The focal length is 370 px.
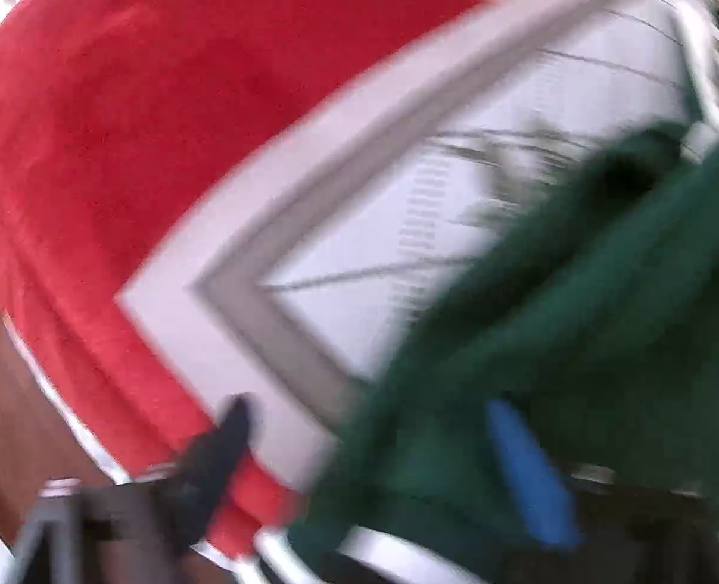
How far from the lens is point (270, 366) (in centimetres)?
13.2

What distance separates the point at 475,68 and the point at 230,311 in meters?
0.16

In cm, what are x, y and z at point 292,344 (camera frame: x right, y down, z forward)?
(-2.5, 1.9, 13.1)

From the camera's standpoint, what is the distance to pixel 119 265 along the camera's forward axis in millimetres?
131

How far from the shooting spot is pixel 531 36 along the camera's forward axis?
0.15 metres

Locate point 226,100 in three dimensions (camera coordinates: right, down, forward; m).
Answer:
(-0.058, -0.083, 0.135)

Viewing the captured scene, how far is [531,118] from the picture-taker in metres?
0.15

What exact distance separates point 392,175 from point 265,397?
0.10 meters

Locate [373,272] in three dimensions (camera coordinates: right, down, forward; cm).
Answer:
(0.5, -0.7, 13.7)

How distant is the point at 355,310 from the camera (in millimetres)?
134

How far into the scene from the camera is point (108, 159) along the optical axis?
128mm

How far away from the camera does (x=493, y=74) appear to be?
0.489 ft

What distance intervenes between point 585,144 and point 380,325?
145 millimetres

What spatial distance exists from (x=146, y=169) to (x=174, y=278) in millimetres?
51

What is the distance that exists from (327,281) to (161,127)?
103mm

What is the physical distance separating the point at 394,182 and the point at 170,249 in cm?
9.5

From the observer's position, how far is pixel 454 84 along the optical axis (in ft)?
0.48

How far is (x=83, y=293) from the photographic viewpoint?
13.1cm
